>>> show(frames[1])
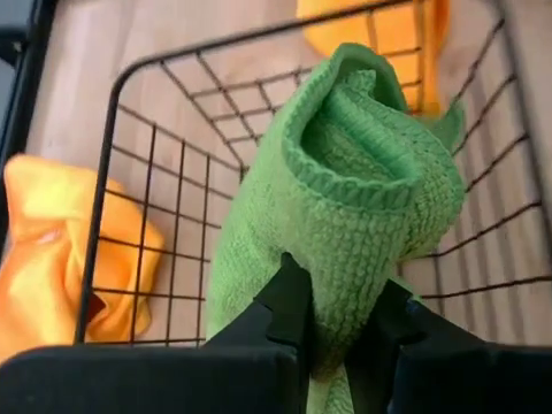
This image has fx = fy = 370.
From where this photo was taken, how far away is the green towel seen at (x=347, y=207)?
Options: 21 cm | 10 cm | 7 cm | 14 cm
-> 7 cm
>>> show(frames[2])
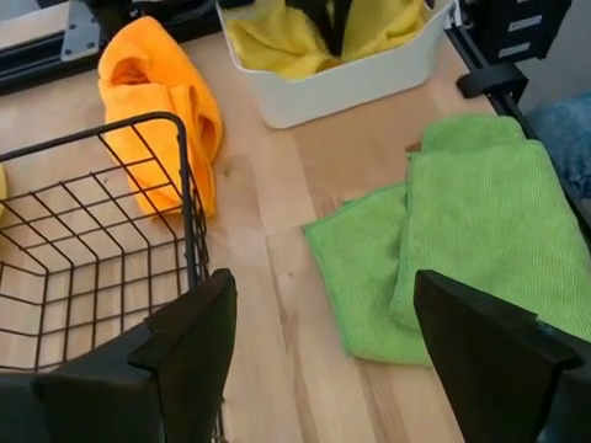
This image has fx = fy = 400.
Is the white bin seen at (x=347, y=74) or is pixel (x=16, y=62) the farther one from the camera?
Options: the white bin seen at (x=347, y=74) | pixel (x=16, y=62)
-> pixel (x=16, y=62)
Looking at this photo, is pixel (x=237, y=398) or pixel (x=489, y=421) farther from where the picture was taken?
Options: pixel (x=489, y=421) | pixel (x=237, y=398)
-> pixel (x=237, y=398)
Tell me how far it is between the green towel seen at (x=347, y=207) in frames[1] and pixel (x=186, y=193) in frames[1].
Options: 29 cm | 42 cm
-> 29 cm
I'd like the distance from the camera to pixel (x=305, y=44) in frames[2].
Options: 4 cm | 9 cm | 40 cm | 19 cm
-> 40 cm
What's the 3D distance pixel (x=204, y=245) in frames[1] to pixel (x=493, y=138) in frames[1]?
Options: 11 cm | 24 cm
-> 24 cm
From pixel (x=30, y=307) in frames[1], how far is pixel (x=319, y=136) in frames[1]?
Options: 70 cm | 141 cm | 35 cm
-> 35 cm
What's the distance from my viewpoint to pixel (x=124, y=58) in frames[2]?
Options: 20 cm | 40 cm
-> 40 cm
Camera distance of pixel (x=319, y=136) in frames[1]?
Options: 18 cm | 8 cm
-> 8 cm
